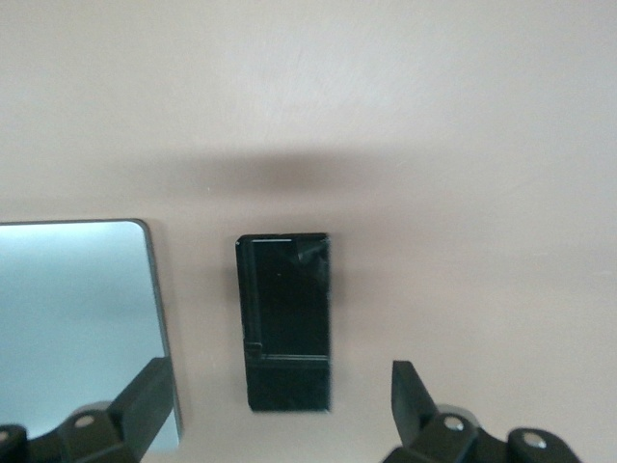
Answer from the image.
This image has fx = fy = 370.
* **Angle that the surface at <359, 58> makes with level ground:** 0 degrees
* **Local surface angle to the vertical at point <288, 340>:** 88 degrees
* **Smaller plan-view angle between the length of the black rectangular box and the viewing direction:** 2 degrees
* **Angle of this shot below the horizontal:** 75 degrees
